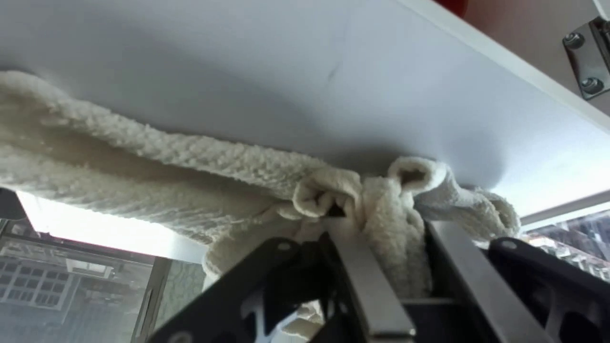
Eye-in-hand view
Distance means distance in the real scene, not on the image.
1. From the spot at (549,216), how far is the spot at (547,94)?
~8.8cm.
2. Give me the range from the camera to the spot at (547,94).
~11.1cm.
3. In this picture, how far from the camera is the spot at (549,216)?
~17.2cm.
